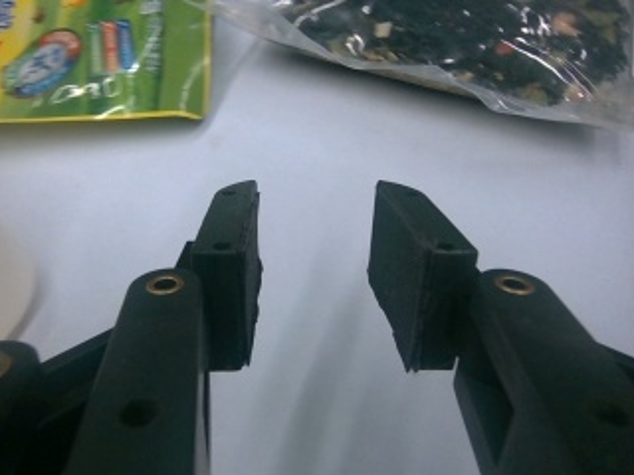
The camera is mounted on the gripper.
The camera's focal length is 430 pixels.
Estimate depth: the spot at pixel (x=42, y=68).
7.4 in
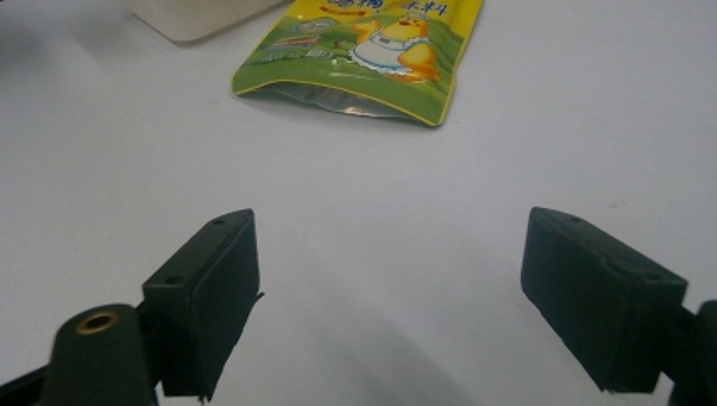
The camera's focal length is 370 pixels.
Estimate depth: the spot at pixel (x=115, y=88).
10.8 in
